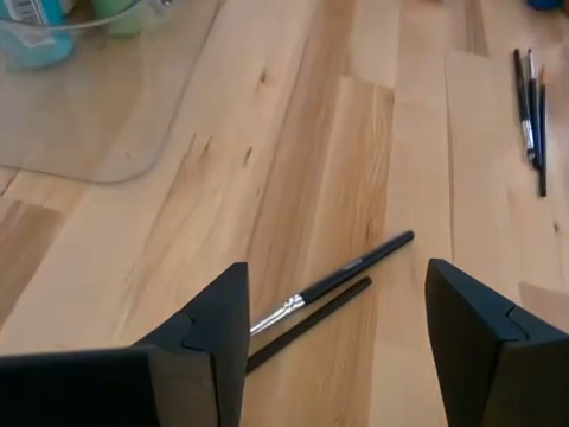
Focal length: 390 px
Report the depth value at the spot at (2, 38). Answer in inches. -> Estimated at 9.3 in.
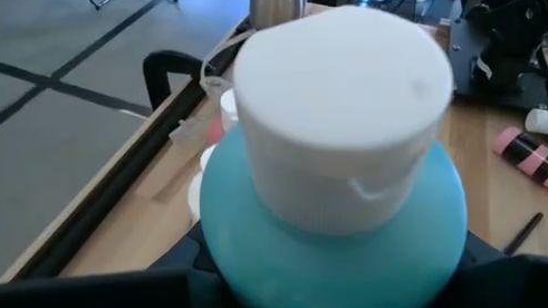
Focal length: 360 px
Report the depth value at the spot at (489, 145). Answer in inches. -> Estimated at 16.9 in.
